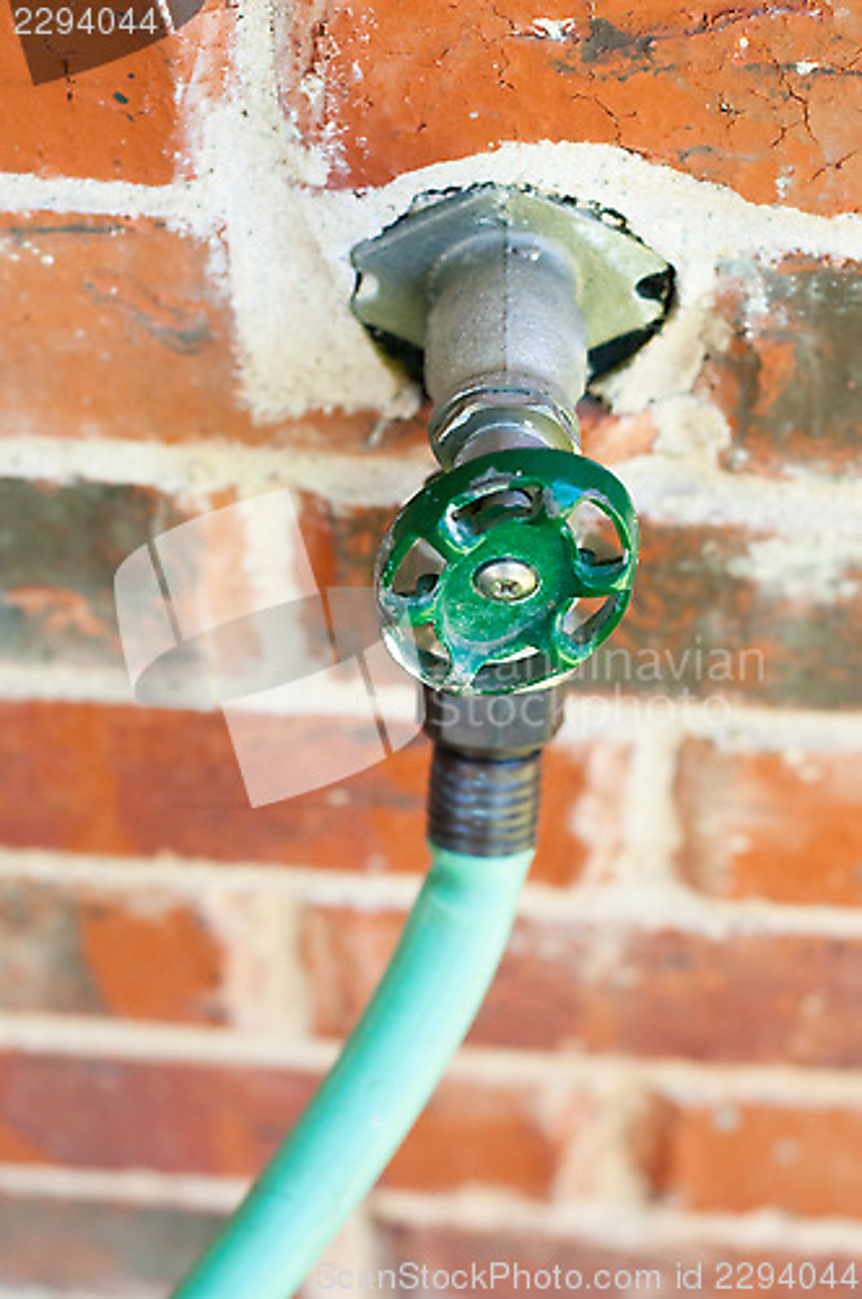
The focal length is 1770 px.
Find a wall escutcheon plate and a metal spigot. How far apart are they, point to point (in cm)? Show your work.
Wall escutcheon plate: at (520, 214), depth: about 38.8 cm
Metal spigot: at (510, 435), depth: about 34.5 cm
Gap in the image plane: about 5.4 cm
Depth gap = 38.8 - 34.5 = 4.3 cm
Distance = sqrt(gap in the image plane^2 + depth gap^2) = sqrt(5.4^2 + 4.3^2) = 6.9 cm
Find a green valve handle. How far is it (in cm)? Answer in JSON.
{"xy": [507, 570], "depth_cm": 33.7}
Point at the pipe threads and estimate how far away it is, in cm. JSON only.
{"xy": [484, 804], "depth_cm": 41.5}
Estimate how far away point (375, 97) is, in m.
0.377
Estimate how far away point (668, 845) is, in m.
0.498
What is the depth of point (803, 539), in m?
0.444
